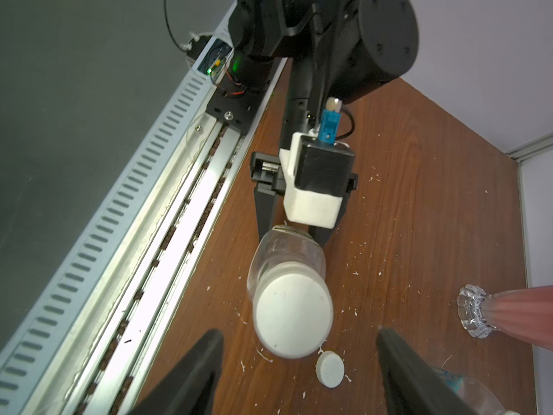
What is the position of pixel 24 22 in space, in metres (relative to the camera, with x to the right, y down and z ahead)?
(-0.331, -0.227, 0.332)

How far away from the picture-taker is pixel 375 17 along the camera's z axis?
15.3 centimetres

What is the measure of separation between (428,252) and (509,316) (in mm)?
151

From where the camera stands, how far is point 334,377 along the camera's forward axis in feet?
1.078

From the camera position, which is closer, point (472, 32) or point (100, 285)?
point (100, 285)

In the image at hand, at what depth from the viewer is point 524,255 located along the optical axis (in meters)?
0.566

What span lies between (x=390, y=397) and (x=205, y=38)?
504mm

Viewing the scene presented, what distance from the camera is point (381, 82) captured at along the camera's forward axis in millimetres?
166

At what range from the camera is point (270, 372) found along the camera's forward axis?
31.1 cm

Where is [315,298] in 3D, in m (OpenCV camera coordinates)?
(0.019, 0.041, 0.110)

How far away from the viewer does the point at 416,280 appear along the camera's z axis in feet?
1.424

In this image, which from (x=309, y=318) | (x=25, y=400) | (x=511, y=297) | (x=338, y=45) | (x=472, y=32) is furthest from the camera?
(x=472, y=32)

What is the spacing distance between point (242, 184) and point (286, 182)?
0.740ft

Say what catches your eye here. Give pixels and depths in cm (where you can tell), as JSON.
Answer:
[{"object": "loose white cap", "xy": [330, 369], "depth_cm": 33.0}, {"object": "pink flower vase", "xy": [522, 309], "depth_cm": 32.8}, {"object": "clear bottle", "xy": [289, 257]}, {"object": "metal rail", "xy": [163, 215], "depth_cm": 32.4}]

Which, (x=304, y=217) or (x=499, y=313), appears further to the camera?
(x=499, y=313)

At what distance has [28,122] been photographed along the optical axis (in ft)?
0.994

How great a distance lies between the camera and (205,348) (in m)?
0.079

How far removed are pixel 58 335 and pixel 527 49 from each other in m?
0.879
